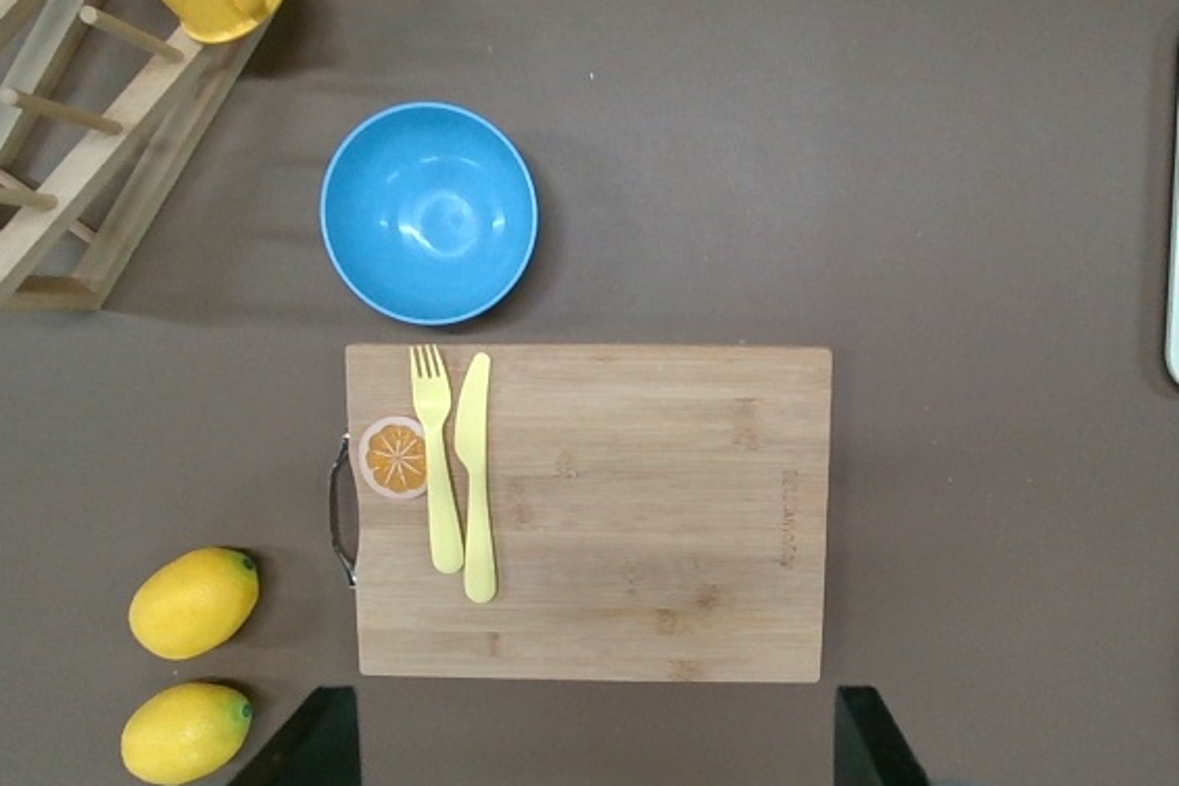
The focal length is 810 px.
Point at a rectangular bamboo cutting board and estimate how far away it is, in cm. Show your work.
Pixel: (658, 472)
Opposite edges: (360, 510), (825, 515)
Size in the image = √((825 − 360)² + (515 − 510)²) = 465 px
True size ≈ 32.1 cm
Depth = focal length × true size / size in the image = 810 × 32.1 / 465 = 55.9 cm
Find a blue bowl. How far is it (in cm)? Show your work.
Pixel: (426, 207)
Opposite edges: (350, 135), (506, 291)
Size in the image = √((506 − 350)² + (291 − 135)²) = 221 px
True size ≈ 13.3 cm
Depth = focal length × true size / size in the image = 810 × 13.3 / 221 = 48.7 cm
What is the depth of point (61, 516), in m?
0.579
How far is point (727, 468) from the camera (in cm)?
54.9
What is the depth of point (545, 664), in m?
0.573
